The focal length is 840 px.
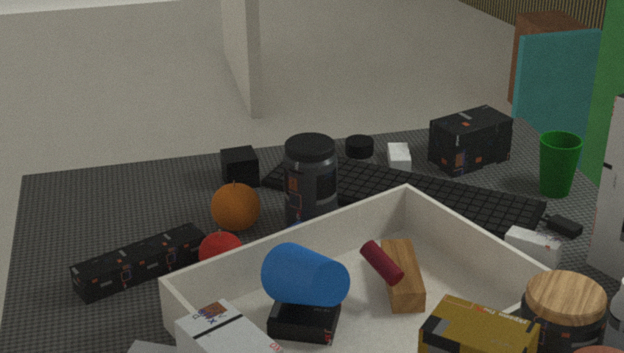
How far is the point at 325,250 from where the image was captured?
1.17 metres

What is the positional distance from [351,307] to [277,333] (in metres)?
0.11

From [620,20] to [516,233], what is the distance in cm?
61.3

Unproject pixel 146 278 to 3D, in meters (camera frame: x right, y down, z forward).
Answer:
(-0.226, 0.139, 1.145)

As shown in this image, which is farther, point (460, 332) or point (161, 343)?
point (161, 343)

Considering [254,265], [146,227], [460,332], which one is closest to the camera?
[460,332]

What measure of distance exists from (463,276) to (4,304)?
61.4 cm

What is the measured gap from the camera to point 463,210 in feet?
4.16

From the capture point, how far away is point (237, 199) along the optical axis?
122.0 centimetres

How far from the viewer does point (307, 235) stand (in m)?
1.14

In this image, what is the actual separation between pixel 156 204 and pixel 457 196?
1.551 ft

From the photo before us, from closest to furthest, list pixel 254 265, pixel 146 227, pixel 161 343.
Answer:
pixel 161 343
pixel 254 265
pixel 146 227

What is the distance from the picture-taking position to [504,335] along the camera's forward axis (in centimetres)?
76.6

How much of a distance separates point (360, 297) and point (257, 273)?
0.14m

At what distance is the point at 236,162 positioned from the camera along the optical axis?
4.397ft

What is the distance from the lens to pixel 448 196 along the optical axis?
131.2 centimetres

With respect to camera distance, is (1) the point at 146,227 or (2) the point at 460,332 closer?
(2) the point at 460,332

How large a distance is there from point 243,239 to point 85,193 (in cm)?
30.3

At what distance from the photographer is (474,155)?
139.5cm

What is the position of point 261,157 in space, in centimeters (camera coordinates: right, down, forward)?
(-8.8, -3.4, 146.9)

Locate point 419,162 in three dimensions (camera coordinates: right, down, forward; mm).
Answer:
(185, -23, 1442)

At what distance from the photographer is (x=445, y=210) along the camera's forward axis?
115.9cm
